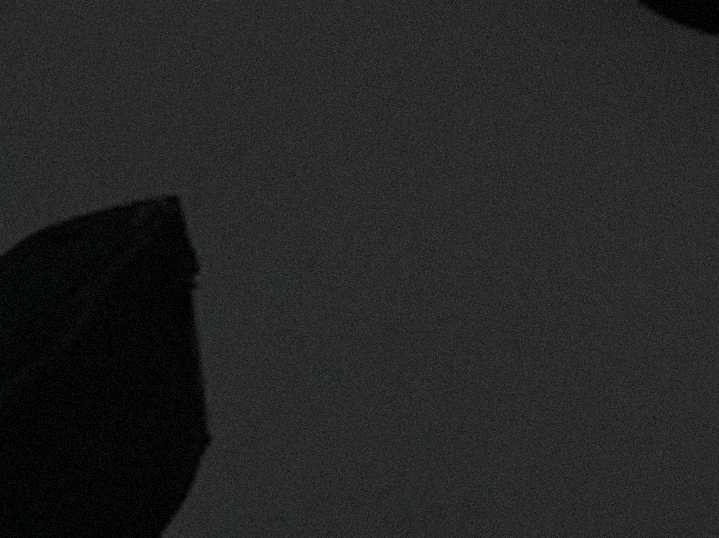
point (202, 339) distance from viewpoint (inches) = 9
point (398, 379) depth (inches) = 9
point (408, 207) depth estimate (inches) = 11
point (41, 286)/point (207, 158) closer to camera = point (41, 286)
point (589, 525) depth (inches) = 8
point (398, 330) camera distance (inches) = 9
